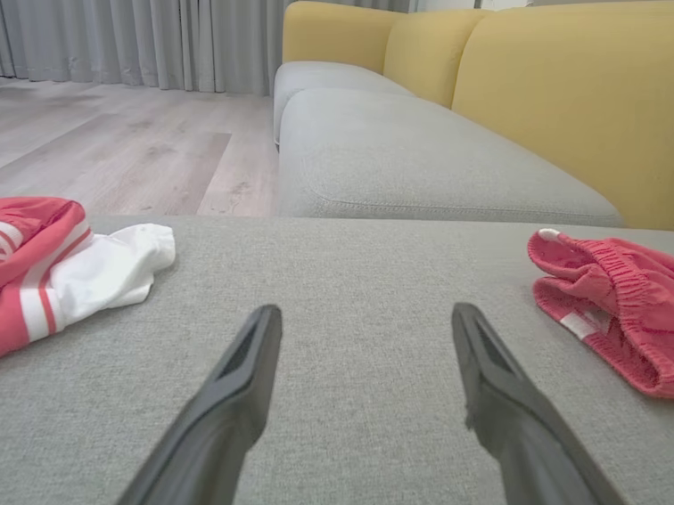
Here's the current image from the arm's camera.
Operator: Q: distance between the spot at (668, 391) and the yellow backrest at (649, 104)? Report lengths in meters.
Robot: Just about 0.702m.
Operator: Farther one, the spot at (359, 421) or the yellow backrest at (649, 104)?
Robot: The yellow backrest at (649, 104) lies farther out.
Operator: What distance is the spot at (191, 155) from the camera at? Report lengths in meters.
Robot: 1.946m.
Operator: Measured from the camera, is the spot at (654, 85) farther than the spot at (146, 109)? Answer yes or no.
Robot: no
